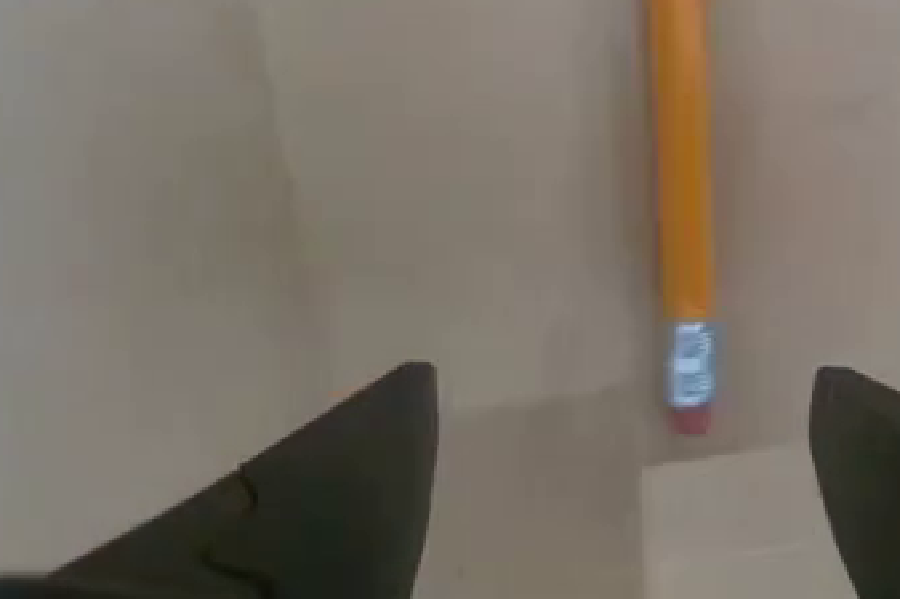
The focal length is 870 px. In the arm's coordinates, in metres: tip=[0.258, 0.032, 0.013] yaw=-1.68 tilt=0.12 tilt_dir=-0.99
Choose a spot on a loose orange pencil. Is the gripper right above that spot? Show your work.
Loose orange pencil: pixel (677, 89)
Where the gripper would land: (608, 352)
Offset right in the image ≈ 0.008 m
Offset up in the image ≈ 0.040 m
Image right, in the arm's axes = (cos(yaw), sin(yaw)) = (cos(-1.68), sin(-1.68)) = (-0.109, -0.994)
Image up, in the arm's axes = (-sin(yaw), cos(yaw)) = (0.994, -0.109)
Move = offset right * image right + offset up * image up = 0.008 * (-0.109, -0.994) + 0.040 * (0.994, -0.109) = (0.039, -0.012) m
New position = tip + move = (0.258, 0.032) + (0.039, -0.012) = (0.297, 0.020) m
Length of the move = sqrt(0.039^2 + (-0.012)^2) = 0.041 m
Lined up (within 0.02 m)? 0.041 >= 0.02, so no
